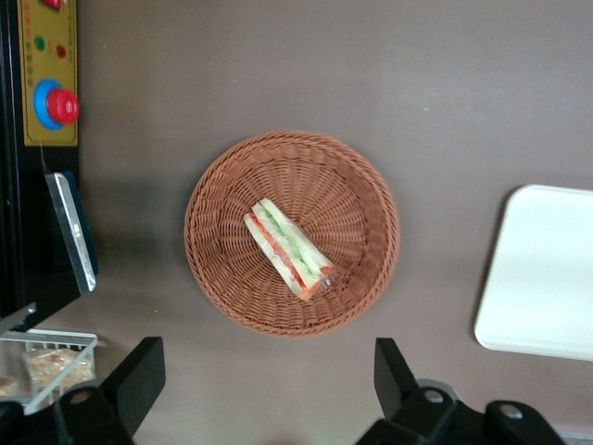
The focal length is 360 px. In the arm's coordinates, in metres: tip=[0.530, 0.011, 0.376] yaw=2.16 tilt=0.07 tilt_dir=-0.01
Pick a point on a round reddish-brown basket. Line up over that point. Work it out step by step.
Round reddish-brown basket: pixel (326, 187)
Going straight down, the gripper lands at: (299, 207)
Error right in the image ≈ 0.039 m
Error up in the image ≈ 0.027 m
Image right, in the arm's axes = (cos(yaw), sin(yaw)) = (cos(2.16), sin(2.16)) = (-0.556, 0.831)
Image up, in the arm's axes = (-sin(yaw), cos(yaw)) = (-0.831, -0.556)
Move = error right × image right + error up × image up = 0.039 × (-0.556, 0.831) + 0.027 × (-0.831, -0.556) = (-0.044, 0.017) m
Goal = tip + move = (0.530, 0.011) + (-0.044, 0.017) = (0.486, 0.028) m
Length of the move = √((-0.044)² + 0.017²) = 0.047 m
Lined up to begin with (within 0.02 m)? 0.047 ≥ 0.02, so no
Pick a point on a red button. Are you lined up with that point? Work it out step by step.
Red button: pixel (62, 102)
Going straight down, the gripper lands at: (299, 207)
Error right in the image ≈ -0.287 m
Error up in the image ≈ 0.141 m
Image right, in the arm's axes = (cos(yaw), sin(yaw)) = (cos(2.16), sin(2.16)) = (-0.556, 0.831)
Image up, in the arm's axes = (-sin(yaw), cos(yaw)) = (-0.831, -0.556)
Move = error right × image right + error up × image up = -0.287 × (-0.556, 0.831) + 0.141 × (-0.831, -0.556) = (0.042, -0.317) m
Goal = tip + move = (0.530, 0.011) + (0.042, -0.317) = (0.572, -0.306) m
Length of the move = √(0.042² + (-0.317)²) = 0.320 m
Lined up (within 0.02 m)? 0.320 ≥ 0.02, so no
